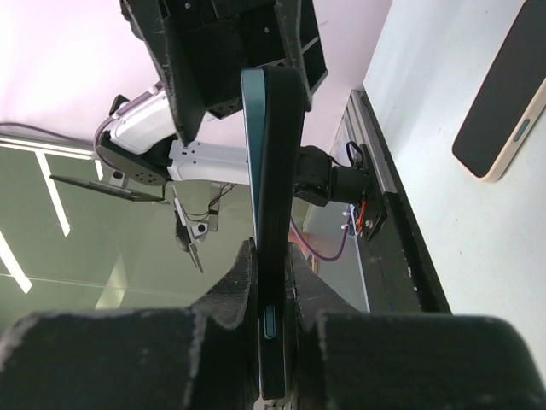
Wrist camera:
<question>What's the depth to the spot at <147, 386> (metres)?</question>
<answer>Looking through the camera, the spot at <147, 386> is about 0.030m away.</answer>
<question>I'd like to know which is nearer the camera: the spot at <85, 388> or the spot at <60, 143>.</question>
<answer>Weighing the spot at <85, 388> against the spot at <60, 143> for camera distance, the nearer is the spot at <85, 388>.</answer>
<question>How far away does the spot at <529, 289> sit from the point where this was shot (metres)?</question>
<answer>The spot at <529, 289> lies at roughly 0.244m from the camera.</answer>
<question>camera to the spot at <438, 41> distance pls
Use metres.</question>
<answer>From the viewpoint of this photo, the spot at <438, 41> is 0.428m away.</answer>
<question>Between the spot at <327, 26> and the spot at <429, 193>, which is at greater depth?</question>
<answer>Looking at the spot at <327, 26> and the spot at <429, 193>, the one further back is the spot at <327, 26>.</answer>
<question>Estimate the true distance between the spot at <327, 26> and the spot at <438, 41>. Use metres.</question>
<answer>The distance from the spot at <327, 26> to the spot at <438, 41> is 0.327m.</answer>
<question>Distance from the spot at <85, 388> to the spot at <529, 289> (metres)?</question>
<answer>From the spot at <529, 289> to the spot at <85, 388> it is 0.299m.</answer>
<question>How much distance lies between the spot at <429, 193> and the spot at <60, 143>, point to point (metres)?</question>
<answer>Between the spot at <429, 193> and the spot at <60, 143>, the distance is 0.940m.</answer>
